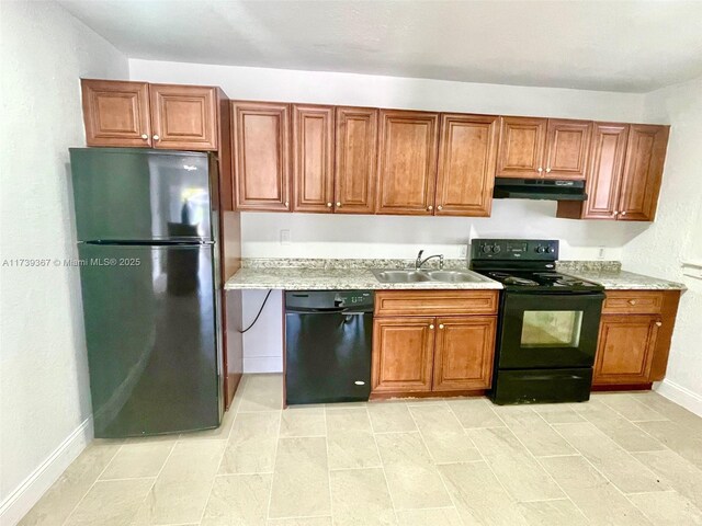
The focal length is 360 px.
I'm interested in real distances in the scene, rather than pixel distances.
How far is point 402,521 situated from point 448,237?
2.10 m

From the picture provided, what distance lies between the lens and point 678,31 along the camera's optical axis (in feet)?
6.46

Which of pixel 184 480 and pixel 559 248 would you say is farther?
pixel 559 248

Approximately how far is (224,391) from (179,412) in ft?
1.01

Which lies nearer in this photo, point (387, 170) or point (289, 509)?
point (289, 509)

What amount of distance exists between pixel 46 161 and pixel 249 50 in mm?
1395

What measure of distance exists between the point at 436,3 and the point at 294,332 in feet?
6.76

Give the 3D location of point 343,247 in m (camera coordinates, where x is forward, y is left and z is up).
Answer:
(3.05, 0.06, 0.13)

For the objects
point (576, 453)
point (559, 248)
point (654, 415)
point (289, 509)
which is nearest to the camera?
point (289, 509)

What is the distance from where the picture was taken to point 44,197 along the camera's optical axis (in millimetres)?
1849

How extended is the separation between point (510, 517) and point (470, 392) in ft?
3.58

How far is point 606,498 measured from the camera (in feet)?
6.21

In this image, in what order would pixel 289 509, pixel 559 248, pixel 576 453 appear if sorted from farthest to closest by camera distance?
pixel 559 248 → pixel 576 453 → pixel 289 509

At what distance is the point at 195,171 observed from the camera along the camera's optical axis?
204cm

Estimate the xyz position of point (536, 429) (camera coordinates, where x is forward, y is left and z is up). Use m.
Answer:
(2.46, -1.26, -1.13)

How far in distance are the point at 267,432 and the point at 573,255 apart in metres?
2.98

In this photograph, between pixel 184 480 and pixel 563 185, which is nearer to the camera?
pixel 184 480

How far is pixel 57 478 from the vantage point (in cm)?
194

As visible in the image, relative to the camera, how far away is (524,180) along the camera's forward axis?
9.05ft

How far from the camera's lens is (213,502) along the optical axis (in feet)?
5.94

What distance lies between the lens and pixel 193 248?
2098mm

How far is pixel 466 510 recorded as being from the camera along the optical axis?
1.80 meters

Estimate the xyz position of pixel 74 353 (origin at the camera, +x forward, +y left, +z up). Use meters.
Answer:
(2.09, 1.60, -0.52)
